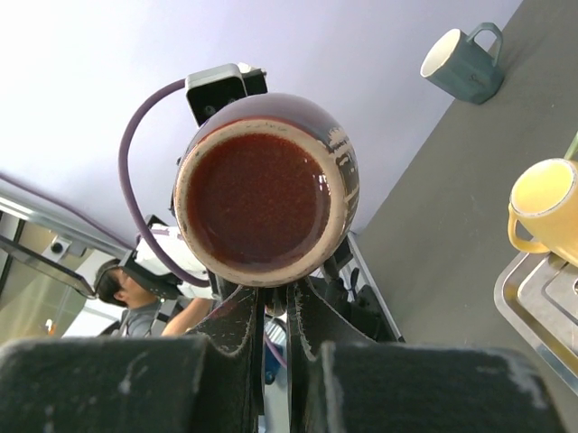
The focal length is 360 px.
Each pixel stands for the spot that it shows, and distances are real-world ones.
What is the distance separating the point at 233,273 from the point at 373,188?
731 mm

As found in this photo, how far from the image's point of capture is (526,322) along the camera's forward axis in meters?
0.359

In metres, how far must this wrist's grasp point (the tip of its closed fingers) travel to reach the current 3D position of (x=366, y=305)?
0.518

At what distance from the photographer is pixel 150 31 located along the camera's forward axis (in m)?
0.645

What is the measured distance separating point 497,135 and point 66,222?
868 mm

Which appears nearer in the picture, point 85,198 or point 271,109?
point 271,109

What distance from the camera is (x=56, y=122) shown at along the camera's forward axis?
709 millimetres

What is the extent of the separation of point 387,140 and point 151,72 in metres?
0.493

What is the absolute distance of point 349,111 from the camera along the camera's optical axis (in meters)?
0.723

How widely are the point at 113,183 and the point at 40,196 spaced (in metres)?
0.173

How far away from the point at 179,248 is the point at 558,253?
1.348ft

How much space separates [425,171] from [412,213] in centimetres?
8.8

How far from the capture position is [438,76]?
1.837ft

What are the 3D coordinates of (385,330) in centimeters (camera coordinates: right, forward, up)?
(15.1, 55.3, -17.4)

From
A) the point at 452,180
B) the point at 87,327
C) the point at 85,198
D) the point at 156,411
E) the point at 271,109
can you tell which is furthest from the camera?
the point at 87,327

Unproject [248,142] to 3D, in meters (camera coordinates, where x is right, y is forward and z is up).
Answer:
(-0.010, 0.086, 0.019)

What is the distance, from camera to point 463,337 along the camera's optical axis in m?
0.426

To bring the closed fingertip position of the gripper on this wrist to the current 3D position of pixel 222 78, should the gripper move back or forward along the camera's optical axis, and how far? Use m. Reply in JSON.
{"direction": "forward", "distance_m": 0.101}

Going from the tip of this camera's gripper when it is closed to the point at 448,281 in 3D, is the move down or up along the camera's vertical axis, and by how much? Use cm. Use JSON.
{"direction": "down", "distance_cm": 6.7}

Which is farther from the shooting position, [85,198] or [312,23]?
[85,198]

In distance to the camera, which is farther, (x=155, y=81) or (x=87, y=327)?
(x=87, y=327)

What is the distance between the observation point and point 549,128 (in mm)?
448

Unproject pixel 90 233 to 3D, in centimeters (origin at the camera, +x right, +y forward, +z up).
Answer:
(-45.4, 80.6, -3.1)

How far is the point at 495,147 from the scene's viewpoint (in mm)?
523

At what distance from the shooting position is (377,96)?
0.713 meters

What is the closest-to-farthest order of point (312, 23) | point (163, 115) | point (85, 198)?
point (312, 23) → point (163, 115) → point (85, 198)

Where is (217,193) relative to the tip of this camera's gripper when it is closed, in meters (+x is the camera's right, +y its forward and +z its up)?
(-0.015, -0.057, 0.027)
